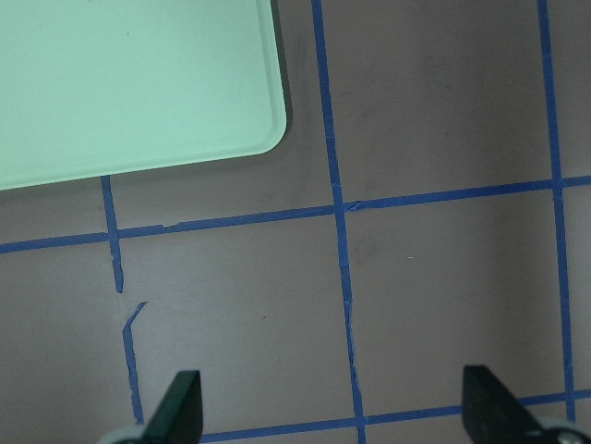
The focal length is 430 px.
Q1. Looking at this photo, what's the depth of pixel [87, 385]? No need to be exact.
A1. 47 cm

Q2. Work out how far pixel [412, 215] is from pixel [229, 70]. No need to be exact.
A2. 24 cm

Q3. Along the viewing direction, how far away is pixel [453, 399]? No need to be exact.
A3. 48 cm

